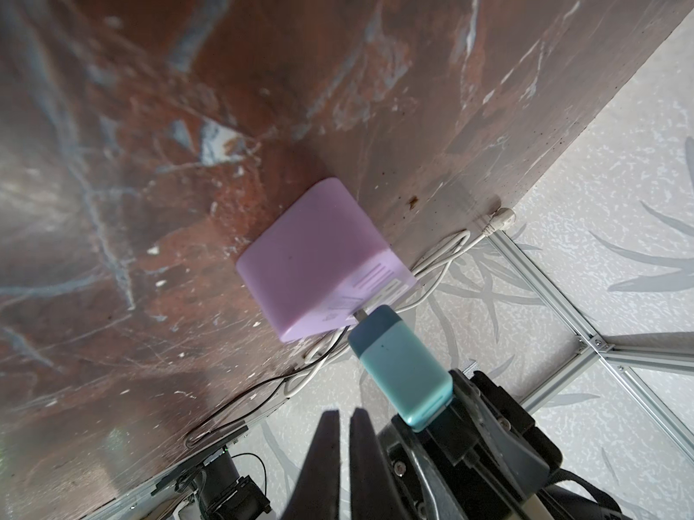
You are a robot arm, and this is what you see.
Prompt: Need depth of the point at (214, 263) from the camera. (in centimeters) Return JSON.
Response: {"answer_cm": 9.6}

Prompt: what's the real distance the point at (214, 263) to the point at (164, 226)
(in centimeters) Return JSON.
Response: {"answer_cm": 2.7}

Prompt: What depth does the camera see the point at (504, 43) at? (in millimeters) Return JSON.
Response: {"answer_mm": 104}

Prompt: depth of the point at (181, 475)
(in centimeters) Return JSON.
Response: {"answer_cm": 46.2}

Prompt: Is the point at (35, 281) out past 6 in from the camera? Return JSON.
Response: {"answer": false}

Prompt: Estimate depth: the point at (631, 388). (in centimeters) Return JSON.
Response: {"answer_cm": 69.5}

